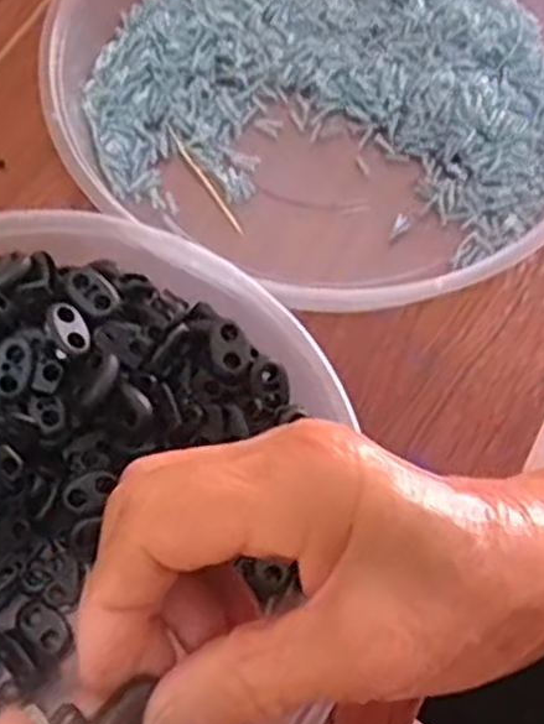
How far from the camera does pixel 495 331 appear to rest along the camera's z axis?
35.0 centimetres

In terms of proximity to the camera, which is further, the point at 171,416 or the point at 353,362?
the point at 353,362

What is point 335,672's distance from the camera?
188 mm

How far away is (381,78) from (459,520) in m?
0.255

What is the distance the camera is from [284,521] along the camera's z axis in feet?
0.607

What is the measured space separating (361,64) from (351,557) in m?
0.273

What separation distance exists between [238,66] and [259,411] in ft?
0.578

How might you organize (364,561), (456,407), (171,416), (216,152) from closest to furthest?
(364,561) → (171,416) → (456,407) → (216,152)

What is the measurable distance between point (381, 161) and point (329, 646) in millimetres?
246

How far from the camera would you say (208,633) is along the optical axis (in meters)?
0.221

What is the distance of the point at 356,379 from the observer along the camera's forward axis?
332mm

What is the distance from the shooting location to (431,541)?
0.615 ft

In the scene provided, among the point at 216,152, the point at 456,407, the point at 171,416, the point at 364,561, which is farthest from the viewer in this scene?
the point at 216,152

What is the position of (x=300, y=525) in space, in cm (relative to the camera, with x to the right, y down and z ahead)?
(0.6, 3.5, 18.5)

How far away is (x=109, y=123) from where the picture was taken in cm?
38.1

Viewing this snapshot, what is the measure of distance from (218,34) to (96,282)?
0.154 metres

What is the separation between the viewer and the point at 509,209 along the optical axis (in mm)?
363

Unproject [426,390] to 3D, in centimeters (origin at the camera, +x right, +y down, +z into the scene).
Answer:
(6.0, 1.1, 33.5)

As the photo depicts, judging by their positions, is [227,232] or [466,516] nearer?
[466,516]

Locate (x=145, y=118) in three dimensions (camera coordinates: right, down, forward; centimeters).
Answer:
(-5.5, -10.6, 38.4)

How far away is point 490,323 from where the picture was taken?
35.1 cm

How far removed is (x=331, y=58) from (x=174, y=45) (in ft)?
0.232
